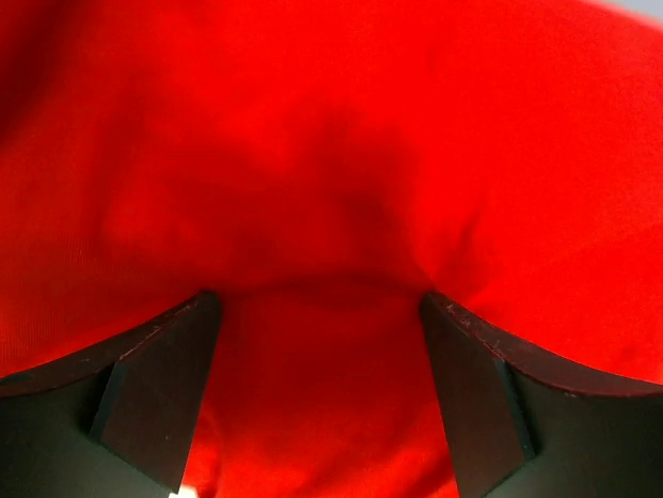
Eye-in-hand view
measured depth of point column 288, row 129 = 14.1 centimeters
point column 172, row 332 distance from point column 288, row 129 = 7.5 centimeters
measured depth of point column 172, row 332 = 10.8 centimeters
